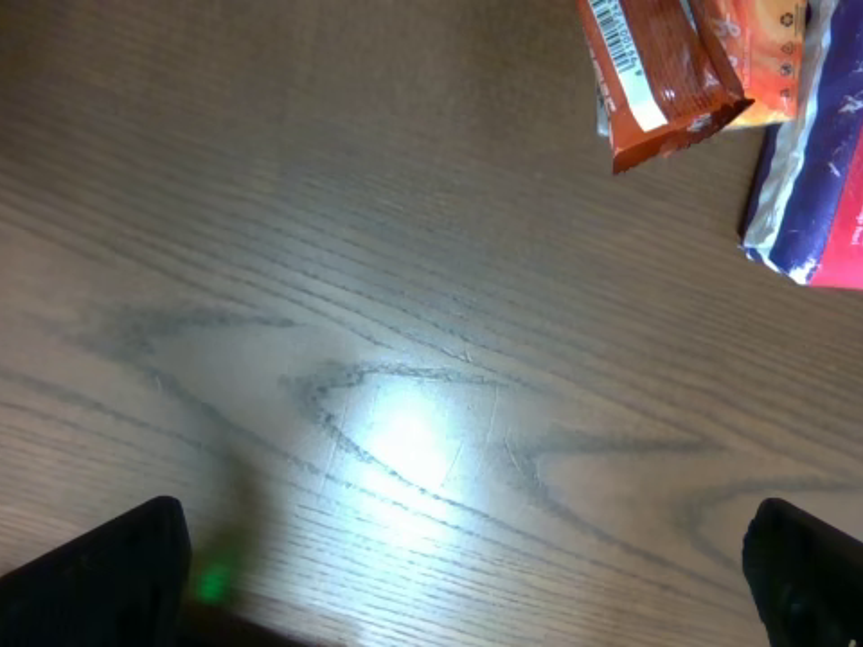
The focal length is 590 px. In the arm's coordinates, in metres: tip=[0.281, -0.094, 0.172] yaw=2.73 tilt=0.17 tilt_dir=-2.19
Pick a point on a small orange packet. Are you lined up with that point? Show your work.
Small orange packet: at (673, 97)
Spot straight below the gripper: (448, 284)
Offset right in the picture ~ 0.076 m
Offset up in the picture ~ 0.079 m
Picture right, in the arm's axes = (cos(yaw), sin(yaw)) = (cos(2.73), sin(2.73)) = (-0.916, 0.400)
Picture up, in the arm's axes = (-sin(yaw), cos(yaw)) = (-0.400, -0.916)
Move = offset right * picture right + offset up * picture up = 0.076 * (-0.916, 0.400) + 0.079 * (-0.400, -0.916) = (-0.101, -0.042) m
New position = tip + move = (0.281, -0.094) + (-0.101, -0.042) = (0.180, -0.136) m
Length of the move = sqrt((-0.101)**2 + (-0.042)**2) = 0.109 m
Lined up (within 0.02 m)? 0.109 >= 0.02, so no
